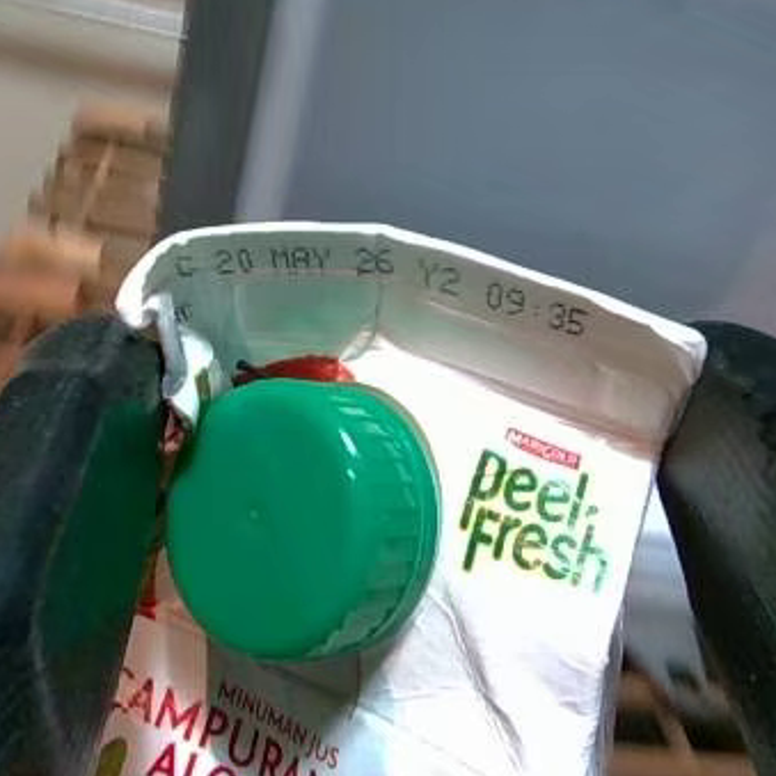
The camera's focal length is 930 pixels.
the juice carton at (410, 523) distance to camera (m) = 0.085
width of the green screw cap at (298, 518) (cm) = 2.6
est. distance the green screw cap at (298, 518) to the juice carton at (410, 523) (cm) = 1.0
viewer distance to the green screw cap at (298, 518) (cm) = 8.3
